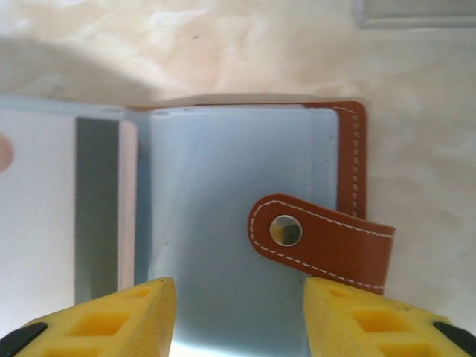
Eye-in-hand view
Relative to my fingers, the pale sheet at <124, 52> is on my left.
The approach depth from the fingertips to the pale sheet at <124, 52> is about 5.2 centimeters.
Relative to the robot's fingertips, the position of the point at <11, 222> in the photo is higher.
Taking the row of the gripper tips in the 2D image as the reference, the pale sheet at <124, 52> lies above it.
